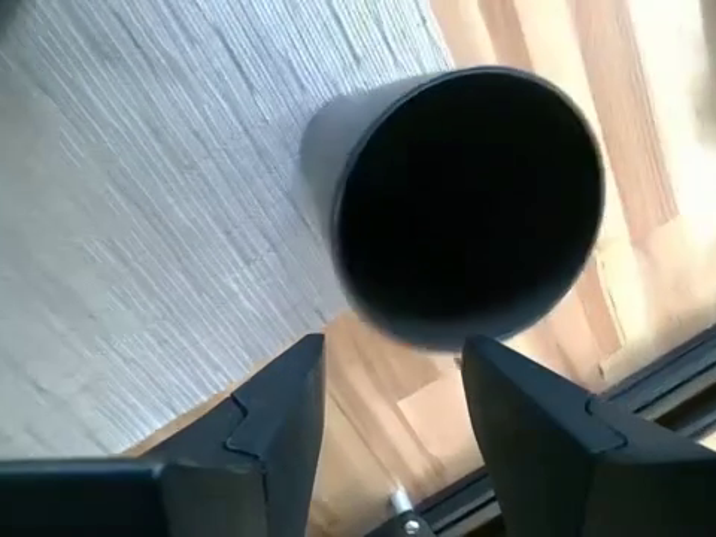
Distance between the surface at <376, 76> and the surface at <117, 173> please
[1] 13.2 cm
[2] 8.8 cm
[1]
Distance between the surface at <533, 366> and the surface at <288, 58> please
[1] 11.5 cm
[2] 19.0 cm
[2]
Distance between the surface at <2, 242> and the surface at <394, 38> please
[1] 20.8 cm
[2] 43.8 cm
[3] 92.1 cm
[1]
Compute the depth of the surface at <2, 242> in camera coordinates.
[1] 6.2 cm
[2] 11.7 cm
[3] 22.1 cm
[3]
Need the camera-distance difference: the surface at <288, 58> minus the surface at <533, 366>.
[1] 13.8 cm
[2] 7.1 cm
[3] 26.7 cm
[1]
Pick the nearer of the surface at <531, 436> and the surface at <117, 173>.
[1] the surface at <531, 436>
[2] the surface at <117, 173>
[1]
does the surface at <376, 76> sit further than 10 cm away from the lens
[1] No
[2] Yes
[2]
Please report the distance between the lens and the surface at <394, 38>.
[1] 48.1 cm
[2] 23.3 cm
[2]
